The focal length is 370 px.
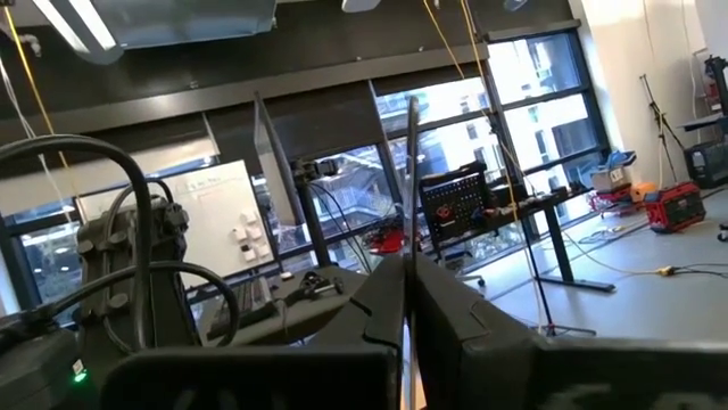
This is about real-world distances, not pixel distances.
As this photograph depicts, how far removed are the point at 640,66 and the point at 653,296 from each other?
11.649 ft

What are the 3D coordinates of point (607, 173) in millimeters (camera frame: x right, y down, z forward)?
(3059, -407, 4712)

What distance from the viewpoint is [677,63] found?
473.4 centimetres

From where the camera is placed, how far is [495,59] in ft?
14.468

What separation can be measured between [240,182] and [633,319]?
2813 mm

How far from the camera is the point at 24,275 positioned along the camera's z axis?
269.9 centimetres

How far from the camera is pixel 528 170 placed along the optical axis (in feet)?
14.734

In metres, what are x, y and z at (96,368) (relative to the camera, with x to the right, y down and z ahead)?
(-0.192, 0.114, 0.254)

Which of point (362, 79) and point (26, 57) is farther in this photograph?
point (362, 79)

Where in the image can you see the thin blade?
[410,244]

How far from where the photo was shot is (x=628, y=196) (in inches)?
179.74

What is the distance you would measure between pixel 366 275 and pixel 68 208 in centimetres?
289.2

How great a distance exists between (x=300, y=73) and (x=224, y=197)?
4.710 feet

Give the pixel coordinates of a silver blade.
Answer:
(412, 161)

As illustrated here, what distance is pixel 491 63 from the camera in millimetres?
4382

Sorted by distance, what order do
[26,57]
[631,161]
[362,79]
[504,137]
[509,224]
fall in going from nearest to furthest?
[509,224] < [26,57] < [362,79] < [504,137] < [631,161]

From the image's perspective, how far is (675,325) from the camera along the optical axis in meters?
2.100

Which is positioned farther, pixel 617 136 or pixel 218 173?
pixel 617 136

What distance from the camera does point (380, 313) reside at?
0.068 meters
